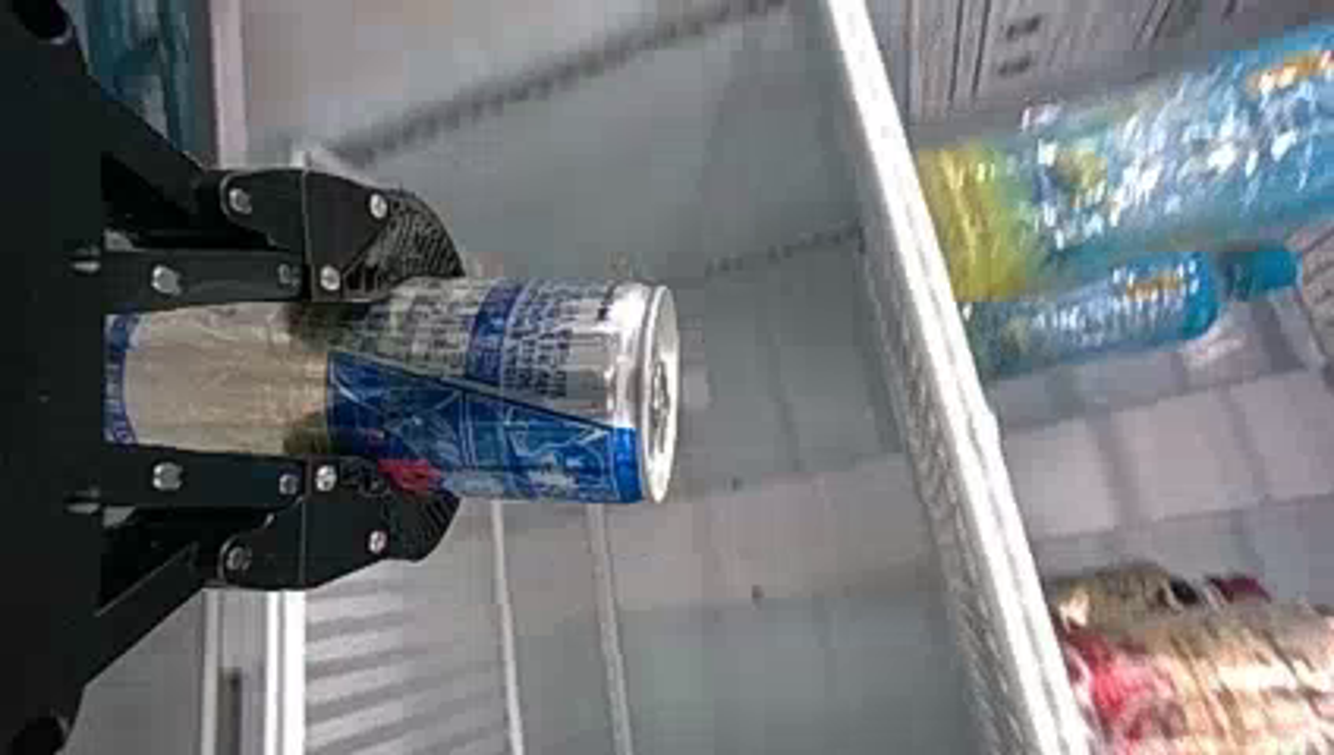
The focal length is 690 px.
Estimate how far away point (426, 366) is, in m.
0.14
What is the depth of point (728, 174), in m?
0.47
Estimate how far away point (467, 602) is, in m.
0.41
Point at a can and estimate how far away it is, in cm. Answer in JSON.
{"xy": [492, 385], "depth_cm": 14.1}
